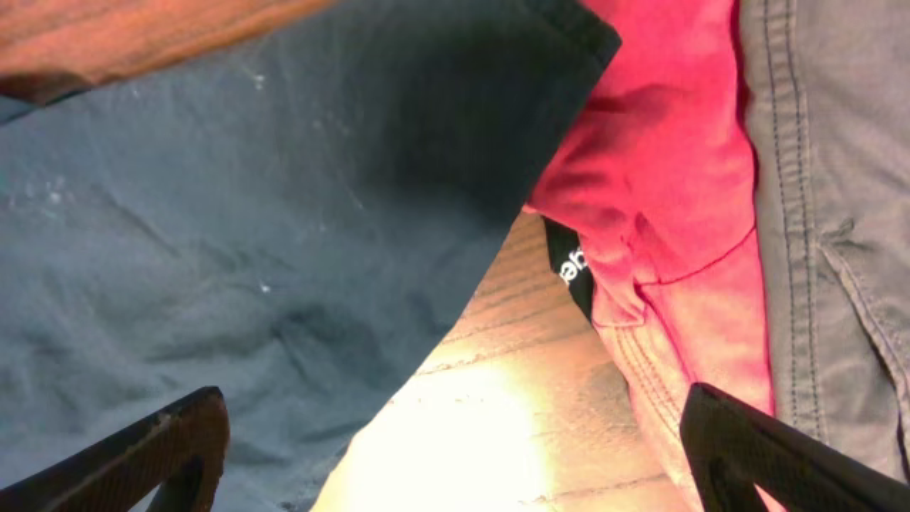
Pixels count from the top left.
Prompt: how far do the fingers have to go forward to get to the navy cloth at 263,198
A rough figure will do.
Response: About 12 centimeters along the axis.

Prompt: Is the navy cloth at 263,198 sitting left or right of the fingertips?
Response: Left, that's it.

